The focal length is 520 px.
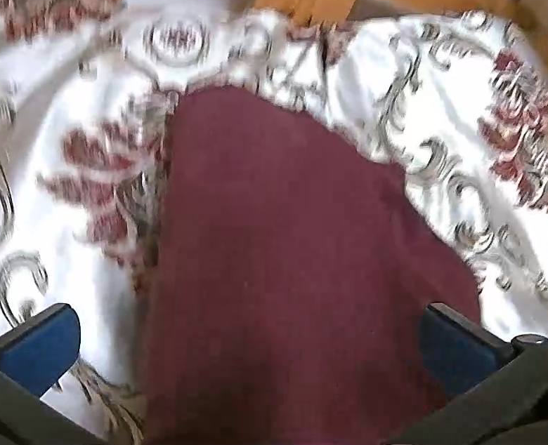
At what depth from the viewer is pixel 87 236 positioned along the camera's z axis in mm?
304

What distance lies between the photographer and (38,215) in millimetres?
293

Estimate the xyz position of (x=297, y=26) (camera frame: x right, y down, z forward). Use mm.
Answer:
(27, -214, 549)

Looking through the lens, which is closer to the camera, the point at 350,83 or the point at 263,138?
the point at 263,138

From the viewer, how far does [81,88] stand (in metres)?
0.377

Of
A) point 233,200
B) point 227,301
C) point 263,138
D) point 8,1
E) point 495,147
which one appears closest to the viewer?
point 227,301

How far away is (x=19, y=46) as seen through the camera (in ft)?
1.215

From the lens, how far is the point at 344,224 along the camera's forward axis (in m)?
0.328

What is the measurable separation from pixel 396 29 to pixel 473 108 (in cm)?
12.9

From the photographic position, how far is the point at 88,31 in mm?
421

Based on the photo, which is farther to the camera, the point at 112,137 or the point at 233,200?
the point at 112,137

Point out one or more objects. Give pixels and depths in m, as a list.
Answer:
- maroon cloth (286,231): 0.298 m

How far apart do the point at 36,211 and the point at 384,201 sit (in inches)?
9.15

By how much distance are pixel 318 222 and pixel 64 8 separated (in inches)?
11.97

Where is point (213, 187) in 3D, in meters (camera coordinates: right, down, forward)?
(-0.035, -0.020, 0.299)

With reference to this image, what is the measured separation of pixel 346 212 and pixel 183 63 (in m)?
0.216

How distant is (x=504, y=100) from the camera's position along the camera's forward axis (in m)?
0.496

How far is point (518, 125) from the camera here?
49.1 centimetres
